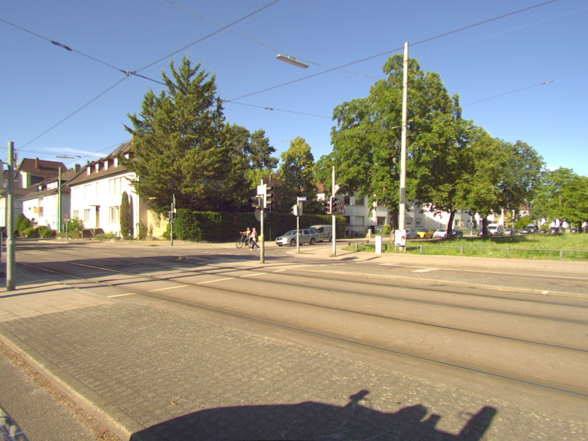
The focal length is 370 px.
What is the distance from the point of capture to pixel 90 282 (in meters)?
9.77

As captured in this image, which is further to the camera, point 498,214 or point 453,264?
point 498,214

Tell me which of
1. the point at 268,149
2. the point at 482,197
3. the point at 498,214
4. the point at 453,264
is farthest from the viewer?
the point at 268,149

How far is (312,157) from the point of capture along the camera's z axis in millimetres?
47907

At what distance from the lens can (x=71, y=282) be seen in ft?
30.8

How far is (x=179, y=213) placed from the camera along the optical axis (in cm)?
3233

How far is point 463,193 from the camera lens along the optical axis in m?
23.6

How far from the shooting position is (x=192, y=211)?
36004 millimetres

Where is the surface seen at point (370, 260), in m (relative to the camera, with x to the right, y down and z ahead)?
(3.71, 1.90, 18.19)

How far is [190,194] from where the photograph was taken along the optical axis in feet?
106

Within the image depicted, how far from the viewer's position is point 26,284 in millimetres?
9172

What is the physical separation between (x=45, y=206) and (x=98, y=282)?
6306 centimetres

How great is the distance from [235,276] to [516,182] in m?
35.7

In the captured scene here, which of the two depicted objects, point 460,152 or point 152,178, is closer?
point 460,152

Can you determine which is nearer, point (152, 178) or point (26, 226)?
point (152, 178)

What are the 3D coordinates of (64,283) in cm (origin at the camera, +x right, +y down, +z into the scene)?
(-596, 159, 923)

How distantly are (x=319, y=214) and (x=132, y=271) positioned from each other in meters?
37.3

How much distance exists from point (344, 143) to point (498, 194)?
437 inches

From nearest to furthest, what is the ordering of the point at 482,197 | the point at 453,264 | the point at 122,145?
the point at 453,264 < the point at 482,197 < the point at 122,145

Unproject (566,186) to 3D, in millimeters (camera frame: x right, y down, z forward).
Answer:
(50596, -6114, 70721)

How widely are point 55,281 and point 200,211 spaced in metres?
25.7

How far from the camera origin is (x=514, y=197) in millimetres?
41640

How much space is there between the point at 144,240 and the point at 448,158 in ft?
85.5
